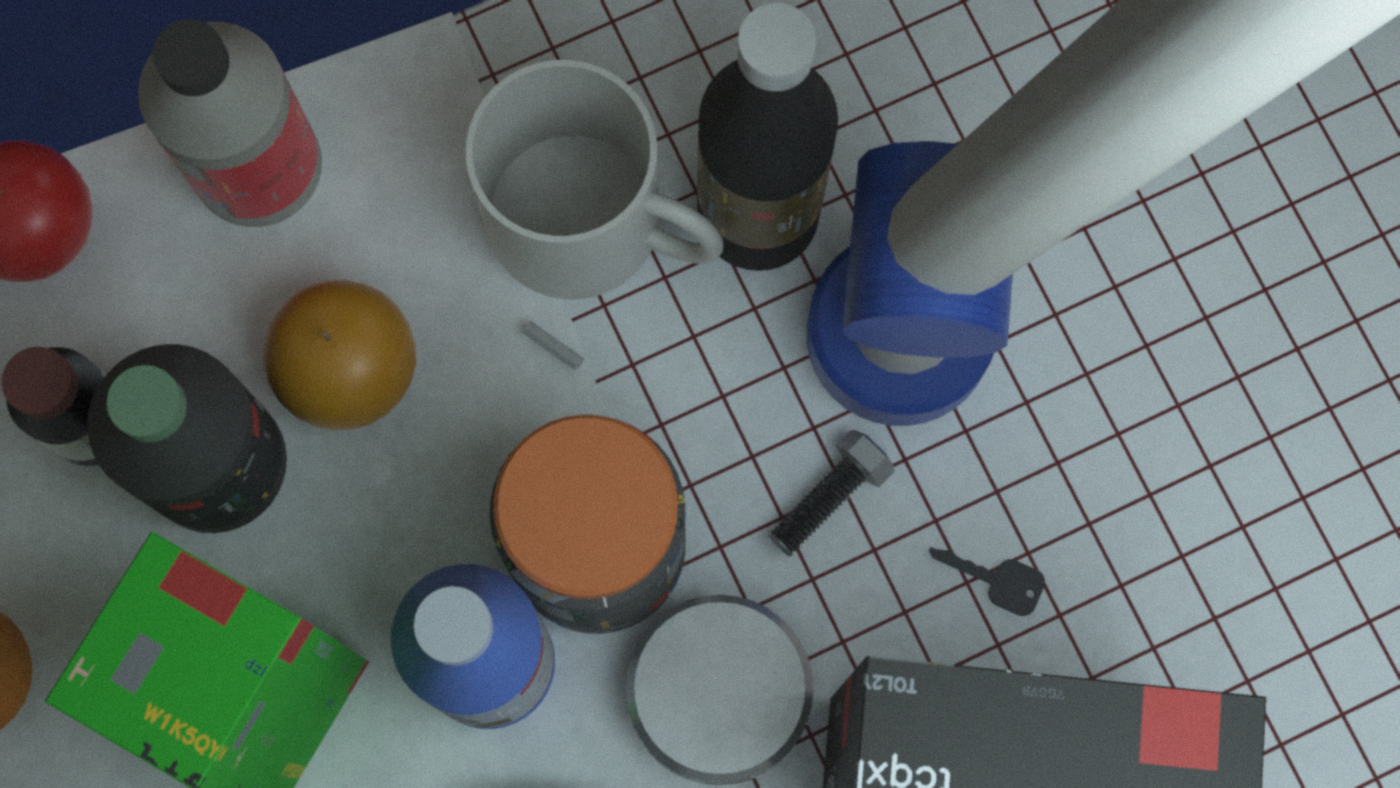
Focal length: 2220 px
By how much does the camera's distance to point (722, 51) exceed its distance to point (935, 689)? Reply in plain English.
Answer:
In this image, point (722, 51) is behind point (935, 689) by roughly 27.9 centimeters.
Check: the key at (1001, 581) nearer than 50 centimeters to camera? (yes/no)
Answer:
no
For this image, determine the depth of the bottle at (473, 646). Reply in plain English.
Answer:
From the lens, the bottle at (473, 646) is about 87.1 centimeters away.
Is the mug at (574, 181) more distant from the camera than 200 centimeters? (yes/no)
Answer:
no
